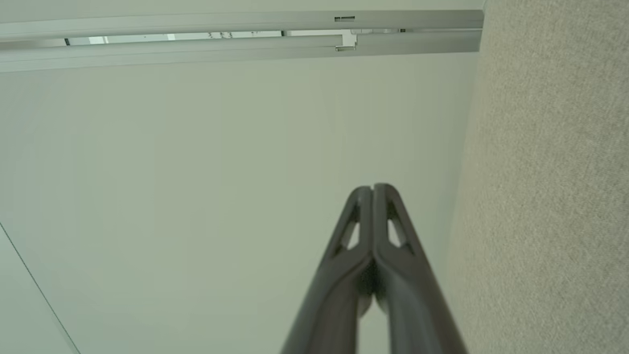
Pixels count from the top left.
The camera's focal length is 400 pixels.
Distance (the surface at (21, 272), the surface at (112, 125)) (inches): 18.3
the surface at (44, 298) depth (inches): 38.4
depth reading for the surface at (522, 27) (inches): 9.4
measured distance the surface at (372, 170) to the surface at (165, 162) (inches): 15.0
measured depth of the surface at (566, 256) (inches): 8.0
